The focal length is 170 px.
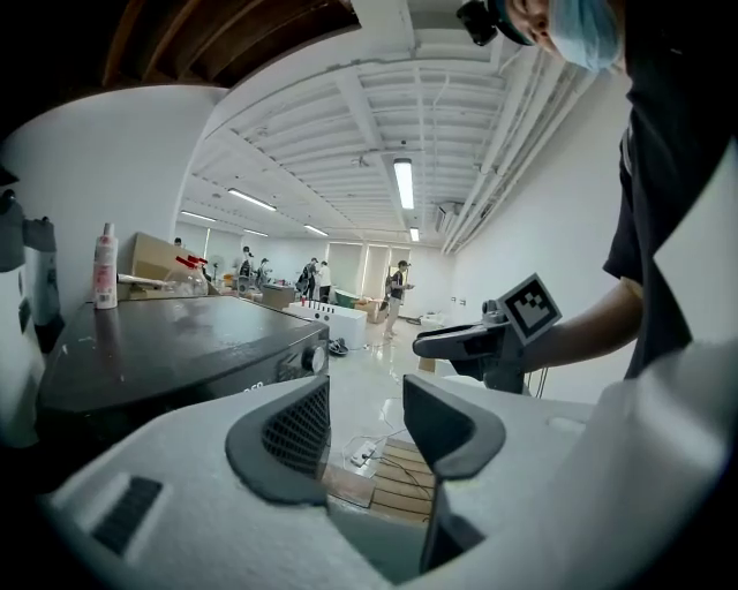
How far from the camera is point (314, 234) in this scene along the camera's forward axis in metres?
4.872

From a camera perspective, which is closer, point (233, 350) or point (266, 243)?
point (233, 350)

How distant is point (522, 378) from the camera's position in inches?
6.88

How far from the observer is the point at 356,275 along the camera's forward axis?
5127 millimetres

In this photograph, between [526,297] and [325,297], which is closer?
[526,297]

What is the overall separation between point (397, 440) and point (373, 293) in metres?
4.370

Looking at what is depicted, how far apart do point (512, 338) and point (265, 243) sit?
594.4 cm

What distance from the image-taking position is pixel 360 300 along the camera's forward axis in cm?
504.2

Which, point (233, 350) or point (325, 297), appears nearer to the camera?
point (233, 350)

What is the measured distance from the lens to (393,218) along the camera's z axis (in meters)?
4.091

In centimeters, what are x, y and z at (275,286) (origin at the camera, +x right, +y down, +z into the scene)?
(-259.2, -14.7, 438.6)

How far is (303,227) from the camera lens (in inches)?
180.99

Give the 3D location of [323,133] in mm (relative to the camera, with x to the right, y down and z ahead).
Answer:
(-551, -1858, 1583)

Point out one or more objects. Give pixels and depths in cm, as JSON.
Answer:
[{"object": "small dial", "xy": [313, 358], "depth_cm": 38.9}]

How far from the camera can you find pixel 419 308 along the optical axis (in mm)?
5249

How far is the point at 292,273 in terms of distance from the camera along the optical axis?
16.044 ft

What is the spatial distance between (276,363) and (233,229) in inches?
238.14

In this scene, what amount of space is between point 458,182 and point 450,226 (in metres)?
1.394
